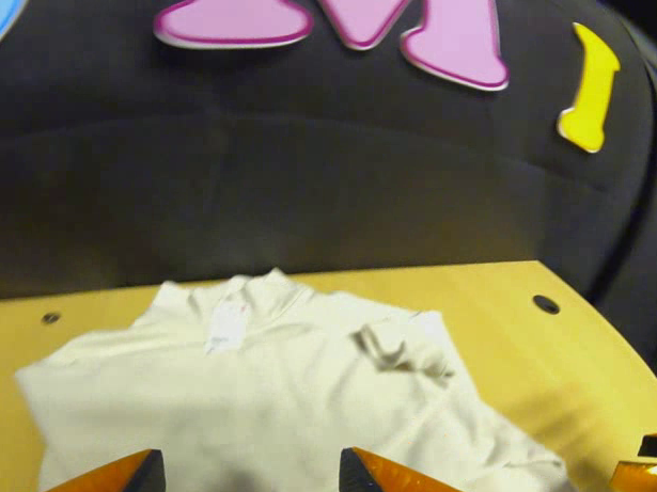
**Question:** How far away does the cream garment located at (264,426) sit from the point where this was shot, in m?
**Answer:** 0.235

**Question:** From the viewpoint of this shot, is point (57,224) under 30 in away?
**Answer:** yep

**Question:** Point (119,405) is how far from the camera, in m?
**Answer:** 0.215

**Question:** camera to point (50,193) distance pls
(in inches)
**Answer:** 10.0

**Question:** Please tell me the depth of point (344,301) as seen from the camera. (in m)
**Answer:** 0.406

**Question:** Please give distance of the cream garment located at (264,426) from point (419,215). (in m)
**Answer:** 0.332

